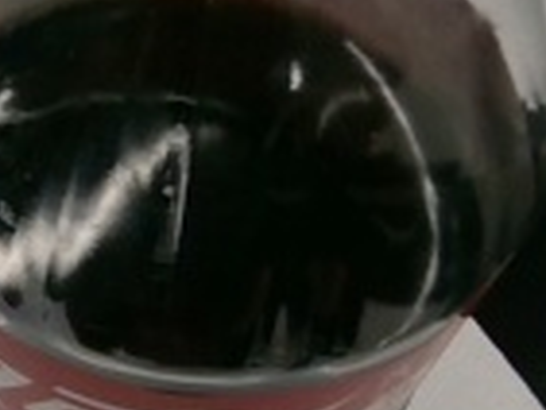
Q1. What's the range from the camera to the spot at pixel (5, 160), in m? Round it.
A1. 0.06 m

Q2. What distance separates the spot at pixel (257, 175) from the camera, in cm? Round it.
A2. 6 cm

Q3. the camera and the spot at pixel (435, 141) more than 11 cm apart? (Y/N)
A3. N

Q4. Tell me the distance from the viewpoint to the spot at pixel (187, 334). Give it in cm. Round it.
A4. 7 cm

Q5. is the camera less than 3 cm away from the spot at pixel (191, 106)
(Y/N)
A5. N

